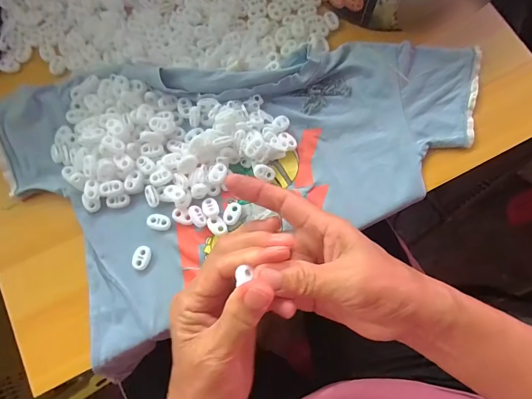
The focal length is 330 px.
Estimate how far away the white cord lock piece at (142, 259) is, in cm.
31.8
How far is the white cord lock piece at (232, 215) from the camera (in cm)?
32.6
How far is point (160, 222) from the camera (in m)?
0.322
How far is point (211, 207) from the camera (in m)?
0.322
